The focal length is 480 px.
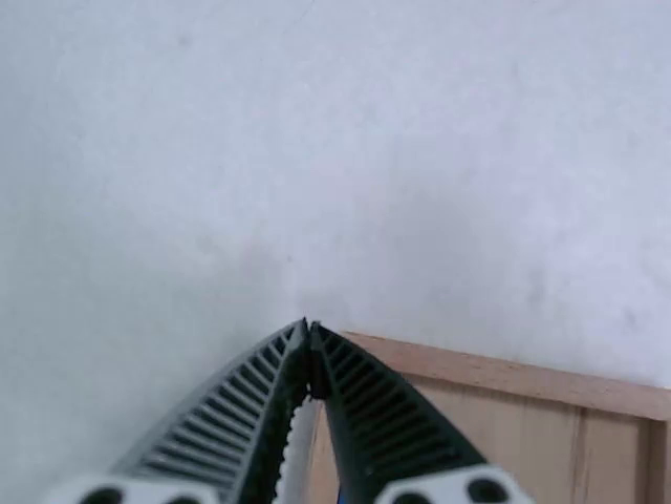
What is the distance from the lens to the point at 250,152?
0.154m

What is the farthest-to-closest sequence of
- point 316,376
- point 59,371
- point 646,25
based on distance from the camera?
point 646,25 > point 59,371 > point 316,376

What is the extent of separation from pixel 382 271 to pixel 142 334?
7.6 cm

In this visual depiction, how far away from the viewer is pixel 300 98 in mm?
158

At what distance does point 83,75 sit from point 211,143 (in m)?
0.046

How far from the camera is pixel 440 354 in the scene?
149 mm

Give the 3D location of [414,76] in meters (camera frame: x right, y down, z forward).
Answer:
(0.031, -0.058, 0.162)

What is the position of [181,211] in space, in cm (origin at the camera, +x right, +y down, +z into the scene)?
(-4.5, -1.1, 15.0)

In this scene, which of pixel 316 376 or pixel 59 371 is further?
pixel 59 371

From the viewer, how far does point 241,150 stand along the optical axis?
154 millimetres

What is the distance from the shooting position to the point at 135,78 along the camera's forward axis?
0.154 metres

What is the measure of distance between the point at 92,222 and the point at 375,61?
0.105 m

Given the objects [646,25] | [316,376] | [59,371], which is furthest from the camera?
[646,25]

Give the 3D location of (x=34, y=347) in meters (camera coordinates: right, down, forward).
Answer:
(-0.086, 0.030, 0.141)

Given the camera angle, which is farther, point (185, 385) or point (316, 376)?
point (185, 385)

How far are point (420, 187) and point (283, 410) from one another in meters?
0.087

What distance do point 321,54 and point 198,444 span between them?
0.126 meters

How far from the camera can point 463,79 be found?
16.4cm

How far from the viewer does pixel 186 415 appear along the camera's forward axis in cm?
9.4

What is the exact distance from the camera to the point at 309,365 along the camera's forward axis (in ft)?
0.400

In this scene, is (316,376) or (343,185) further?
(343,185)

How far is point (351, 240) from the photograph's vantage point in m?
0.154

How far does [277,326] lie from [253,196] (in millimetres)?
42
